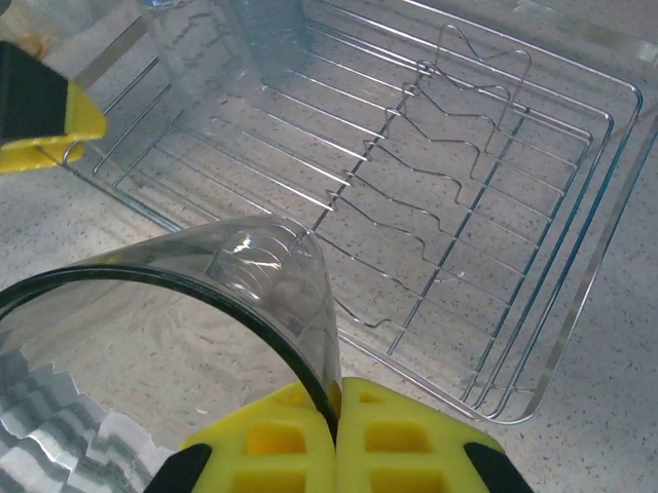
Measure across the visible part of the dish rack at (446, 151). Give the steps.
True size ≈ 59.2 cm
Edge pixels: (102, 53), (597, 270)
Size in pixels = √((597 − 102)² + (270 − 53)²) = 540 px
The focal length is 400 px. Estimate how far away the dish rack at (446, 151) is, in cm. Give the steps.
Depth = focal length × true size / size in pixels = 400 × 59.2 / 540 = 43.9 cm
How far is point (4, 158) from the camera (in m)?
0.308
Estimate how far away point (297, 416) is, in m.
0.072
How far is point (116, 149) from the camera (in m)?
0.432
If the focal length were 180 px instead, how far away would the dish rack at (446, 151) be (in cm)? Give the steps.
Depth = focal length × true size / size in pixels = 180 × 59.2 / 540 = 19.7 cm
